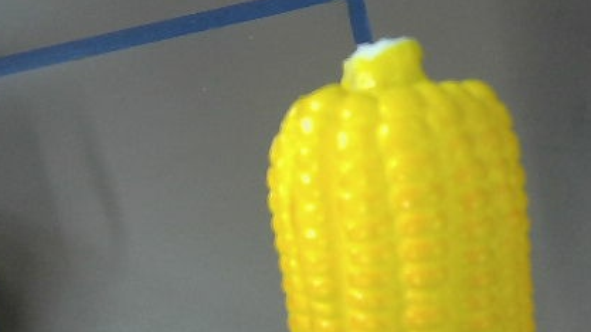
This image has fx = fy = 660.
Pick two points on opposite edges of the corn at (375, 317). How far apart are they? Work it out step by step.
True size ≈ 4.9 cm
Endpoints: (290, 325), (531, 304)
Apparent size = sqrt((531 - 290)^2 + (325 - 304)^2) = 242 px
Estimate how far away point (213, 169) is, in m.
0.368
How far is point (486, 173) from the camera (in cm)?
12.2
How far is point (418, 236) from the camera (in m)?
0.118
